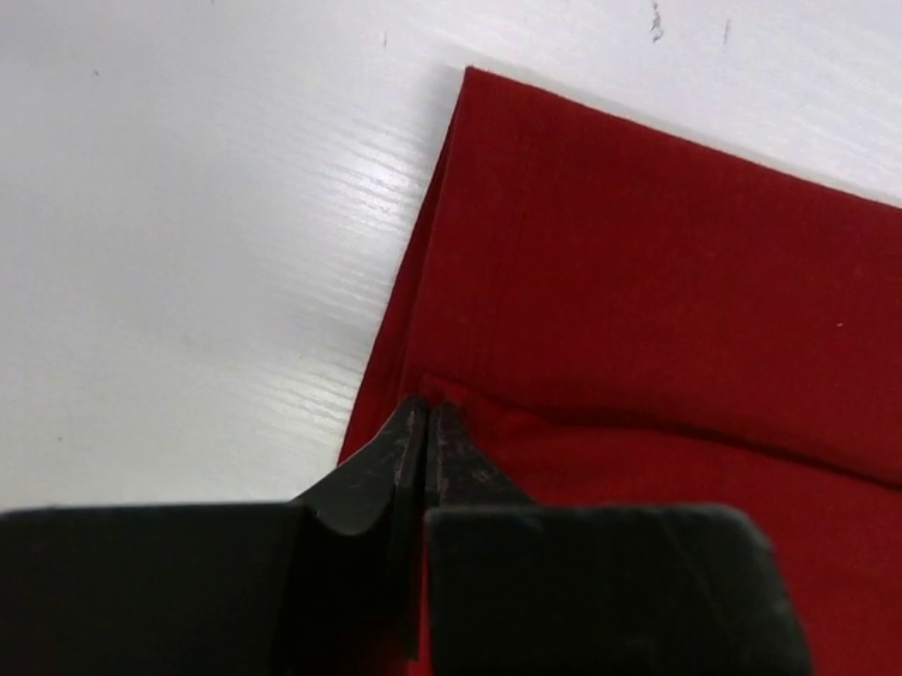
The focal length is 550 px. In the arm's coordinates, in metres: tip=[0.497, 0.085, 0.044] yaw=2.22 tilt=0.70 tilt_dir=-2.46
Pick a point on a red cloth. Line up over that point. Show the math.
Red cloth: pixel (656, 317)
Going straight down, the gripper lands at: (437, 388)
Gap right in the image ≈ 0.065 m
Gap up in the image ≈ 0.021 m
Image right, in the arm's axes = (cos(yaw), sin(yaw)) = (cos(2.22), sin(2.22)) = (-0.605, 0.797)
Image up, in the arm's axes = (-sin(yaw), cos(yaw)) = (-0.797, -0.605)
Move = gap right × image right + gap up × image up = 0.065 × (-0.605, 0.797) + 0.021 × (-0.797, -0.605) = (-0.056, 0.039) m
Goal = tip + move = (0.497, 0.085) + (-0.056, 0.039) = (0.441, 0.124) m
Length of the move = √((-0.056)² + 0.039²) = 0.068 m
Lined up to begin with (within 0.02 m)? 0.068 ≥ 0.02, so no
